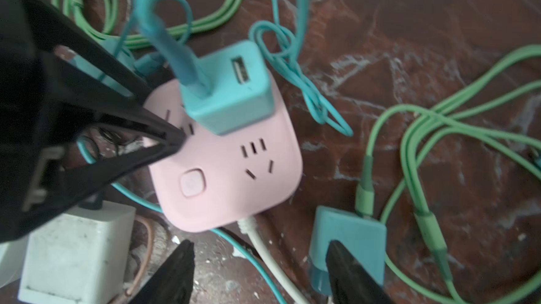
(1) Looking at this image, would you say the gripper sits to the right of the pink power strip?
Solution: Yes
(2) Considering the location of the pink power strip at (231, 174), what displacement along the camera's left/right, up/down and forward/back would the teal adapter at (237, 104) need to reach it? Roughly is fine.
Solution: Left: 1 centimeter, down: 4 centimeters and forward: 4 centimeters
